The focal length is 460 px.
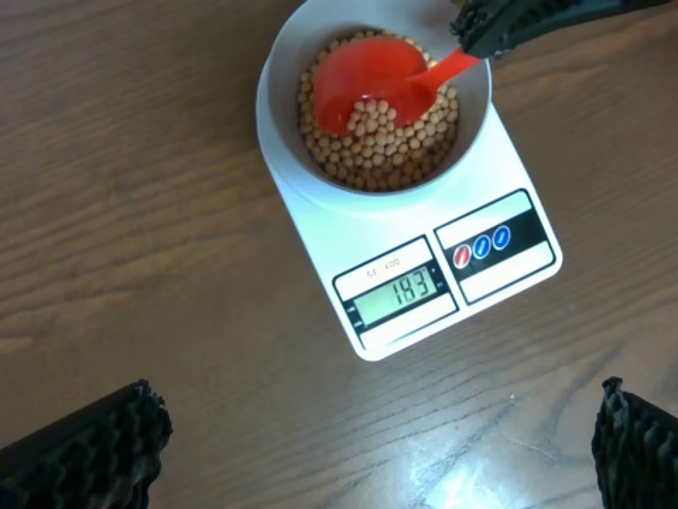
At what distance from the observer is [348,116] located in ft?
0.824

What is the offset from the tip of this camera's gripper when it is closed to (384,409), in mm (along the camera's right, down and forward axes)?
(23, 71, 214)

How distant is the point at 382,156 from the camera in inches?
10.50

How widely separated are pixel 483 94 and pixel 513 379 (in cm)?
18.7

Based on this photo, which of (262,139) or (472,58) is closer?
(472,58)

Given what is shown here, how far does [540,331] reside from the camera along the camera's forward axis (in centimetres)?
30.3

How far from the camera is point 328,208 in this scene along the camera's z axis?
27.1 cm

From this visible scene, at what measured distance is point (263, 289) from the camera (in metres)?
0.321

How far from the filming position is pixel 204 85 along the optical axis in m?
0.336

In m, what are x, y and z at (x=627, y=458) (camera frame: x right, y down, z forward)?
(0.055, 0.039, 0.082)

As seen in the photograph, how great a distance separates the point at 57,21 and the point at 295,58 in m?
0.205

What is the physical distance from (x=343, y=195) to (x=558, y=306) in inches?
6.75

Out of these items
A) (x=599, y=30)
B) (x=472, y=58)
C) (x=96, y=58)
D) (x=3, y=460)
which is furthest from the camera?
(x=96, y=58)

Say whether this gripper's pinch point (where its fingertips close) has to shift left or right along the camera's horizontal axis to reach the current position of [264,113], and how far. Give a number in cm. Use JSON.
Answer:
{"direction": "left", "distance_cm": 4.8}

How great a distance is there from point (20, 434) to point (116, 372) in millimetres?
75

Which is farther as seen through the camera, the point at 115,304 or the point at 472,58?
the point at 115,304

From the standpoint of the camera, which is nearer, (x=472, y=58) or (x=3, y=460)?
(x=3, y=460)

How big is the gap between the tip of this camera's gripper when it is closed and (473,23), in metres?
0.164

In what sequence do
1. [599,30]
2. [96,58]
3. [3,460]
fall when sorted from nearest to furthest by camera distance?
1. [3,460]
2. [599,30]
3. [96,58]

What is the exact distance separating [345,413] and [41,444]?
256mm

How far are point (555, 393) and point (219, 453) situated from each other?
0.231 metres

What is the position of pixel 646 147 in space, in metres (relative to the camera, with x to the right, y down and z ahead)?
(0.219, -0.076, 0.305)

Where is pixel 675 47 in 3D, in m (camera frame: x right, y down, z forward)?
(0.245, -0.151, 0.309)

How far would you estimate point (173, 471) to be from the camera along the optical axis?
1.042 ft

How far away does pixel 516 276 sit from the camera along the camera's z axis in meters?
0.291

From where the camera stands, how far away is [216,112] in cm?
33.3

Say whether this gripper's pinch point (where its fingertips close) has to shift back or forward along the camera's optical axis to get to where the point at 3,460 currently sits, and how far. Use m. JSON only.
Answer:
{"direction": "back", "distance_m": 0.027}
